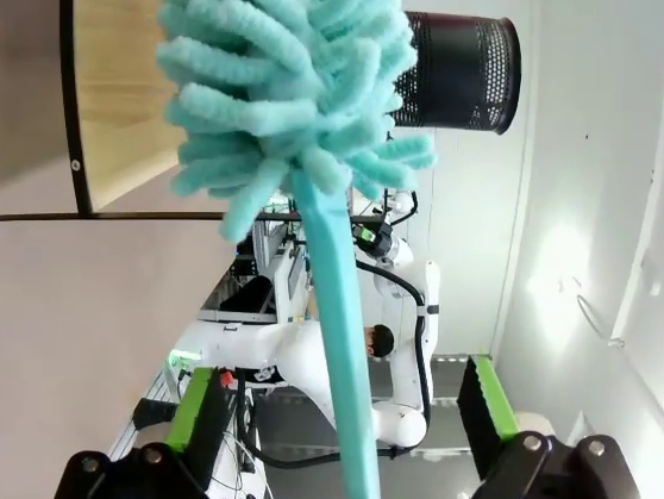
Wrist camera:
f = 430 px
Where along the depth axis is point x=282, y=282, counting from the camera? A rough figure will do.

2.5 m.

What's the distance to point x=576, y=14 from the camera position? A rough figure will do.

2.4 m.

How far away from the viewer does point x=638, y=350 sit? A rough figure will do.

1.8 m.

What's the depth of point x=545, y=29 in this frame? A rough figure will do.

3.1 m.

How much distance separates the camera from point x=545, y=106? A rough figure will do.

3.2 m.

Depth of point x=458, y=282 from the viewer? A rough figure will do.

4.4 m.

How far is point x=289, y=487 from me, looking through this camera? A rough figure will do.

3.0 m.

